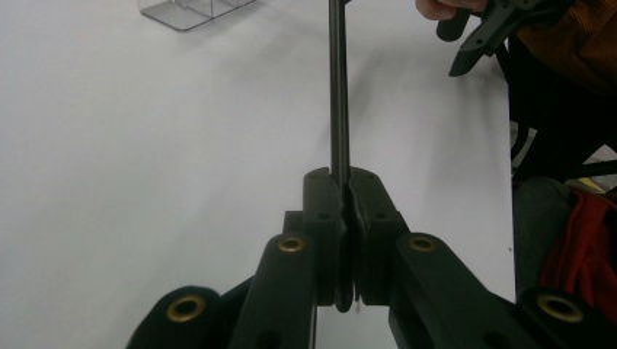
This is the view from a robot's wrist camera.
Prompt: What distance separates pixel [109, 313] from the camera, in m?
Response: 0.141m

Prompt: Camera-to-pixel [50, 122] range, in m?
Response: 0.202m

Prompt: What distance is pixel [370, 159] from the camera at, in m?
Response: 0.237m

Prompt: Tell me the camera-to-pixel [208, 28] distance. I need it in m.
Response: 0.315m

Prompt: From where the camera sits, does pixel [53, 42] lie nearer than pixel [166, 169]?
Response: nope

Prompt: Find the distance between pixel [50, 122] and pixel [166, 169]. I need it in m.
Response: 0.084m

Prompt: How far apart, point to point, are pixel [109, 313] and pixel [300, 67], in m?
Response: 0.243m

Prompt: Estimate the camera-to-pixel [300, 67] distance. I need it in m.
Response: 0.300m

